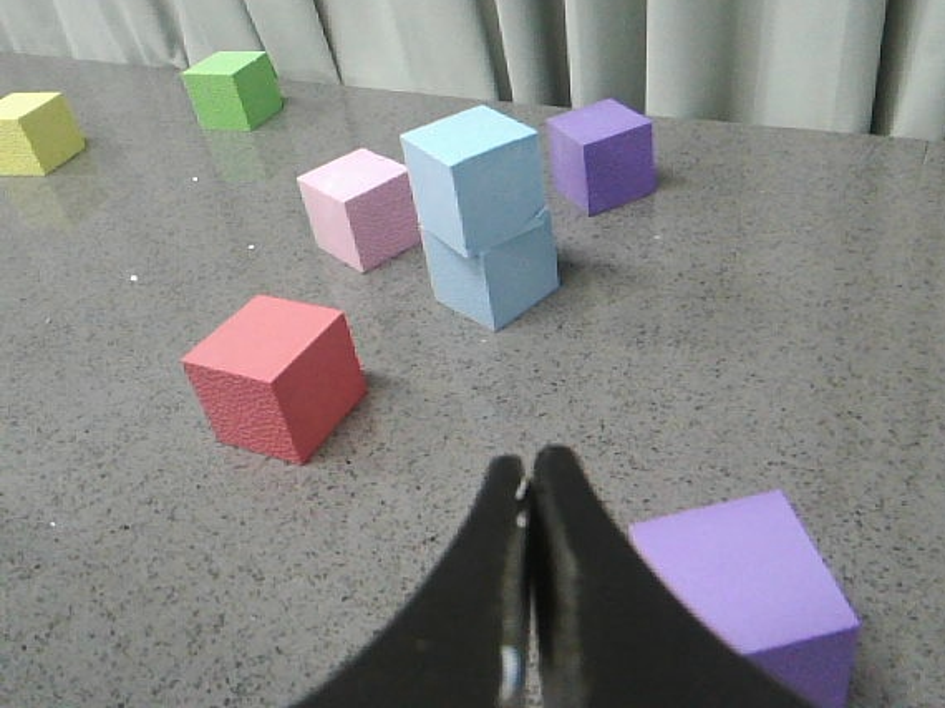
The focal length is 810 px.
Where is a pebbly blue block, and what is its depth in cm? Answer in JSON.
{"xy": [473, 161], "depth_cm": 45.1}
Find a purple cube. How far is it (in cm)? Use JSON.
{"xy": [738, 559], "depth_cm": 29.3}
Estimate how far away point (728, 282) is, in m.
0.531
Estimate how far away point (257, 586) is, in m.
0.381
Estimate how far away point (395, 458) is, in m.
0.436
